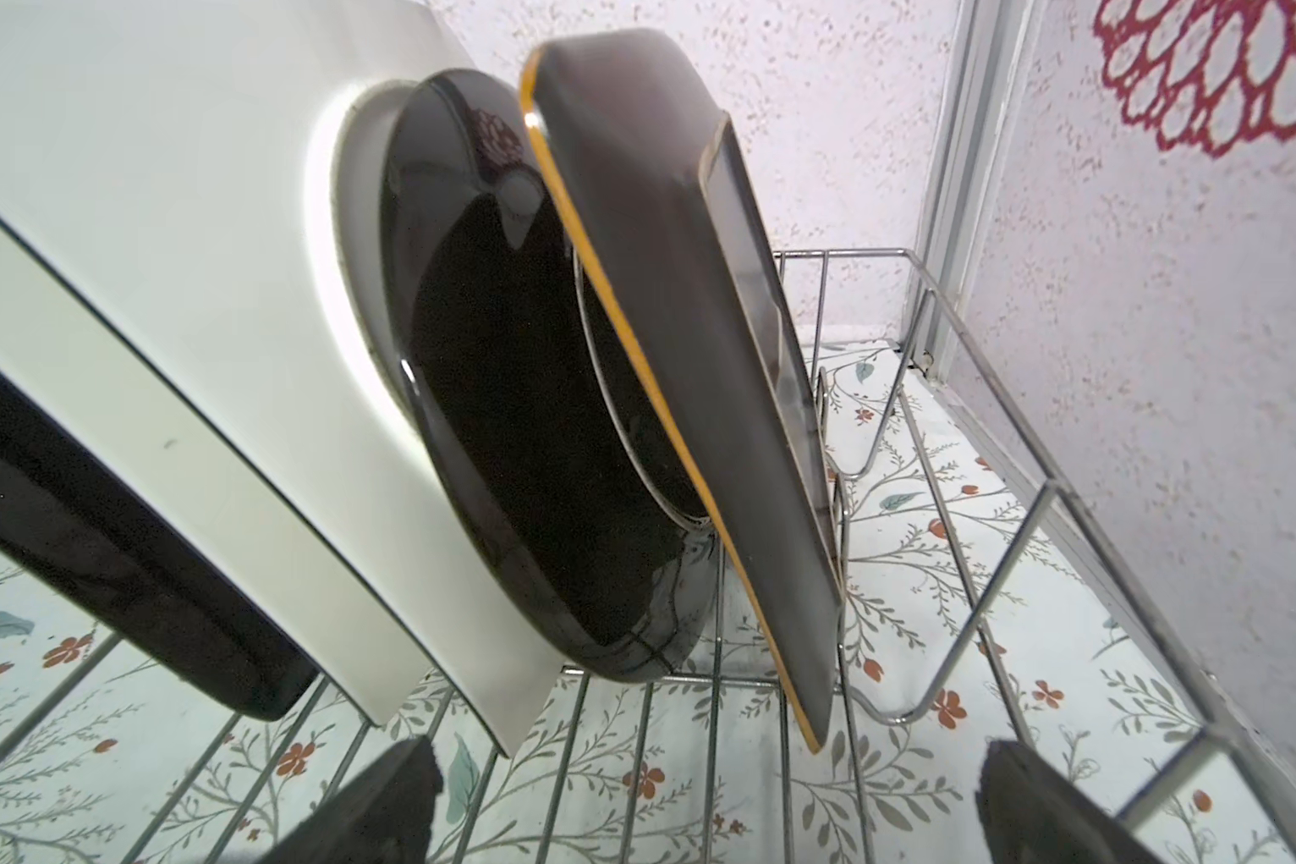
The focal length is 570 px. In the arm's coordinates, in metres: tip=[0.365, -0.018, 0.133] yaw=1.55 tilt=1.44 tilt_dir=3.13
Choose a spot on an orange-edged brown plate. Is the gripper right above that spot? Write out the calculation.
Orange-edged brown plate: pixel (681, 306)
Going straight down, the gripper lands: below the image
Offset right in the image ≈ -0.004 m
Offset up in the image ≈ 0.064 m
Image right, in the arm's axes = (cos(yaw), sin(yaw)) = (cos(1.55), sin(1.55)) = (0.021, 1.000)
Image up, in the arm's axes = (-sin(yaw), cos(yaw)) = (-1.000, 0.021)
Move = offset right · image right + offset up · image up = -0.004 · (0.021, 1.000) + 0.064 · (-1.000, 0.021) = (-0.064, -0.003) m
New position = tip + move = (0.365, -0.018) + (-0.064, -0.003) = (0.301, -0.021) m
Distance to move = √((-0.064)² + (-0.003)²) = 0.064 m
Lined up (within 0.02 m)? 0.064 ≥ 0.02, so no
